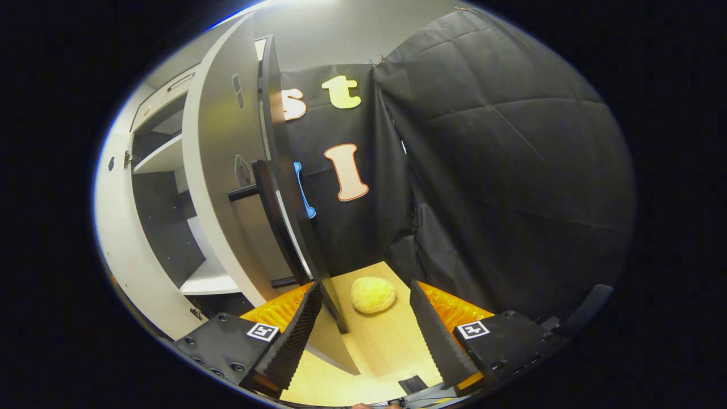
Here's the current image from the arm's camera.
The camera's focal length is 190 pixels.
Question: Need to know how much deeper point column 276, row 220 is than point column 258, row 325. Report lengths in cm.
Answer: 5.4

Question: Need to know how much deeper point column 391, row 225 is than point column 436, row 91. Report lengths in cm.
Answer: 44.5

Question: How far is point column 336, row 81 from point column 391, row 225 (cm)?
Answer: 98.6

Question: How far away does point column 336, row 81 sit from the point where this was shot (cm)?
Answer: 77.8

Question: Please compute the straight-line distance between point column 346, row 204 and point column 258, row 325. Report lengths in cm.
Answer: 84.1

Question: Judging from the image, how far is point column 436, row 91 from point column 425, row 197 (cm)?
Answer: 57.5

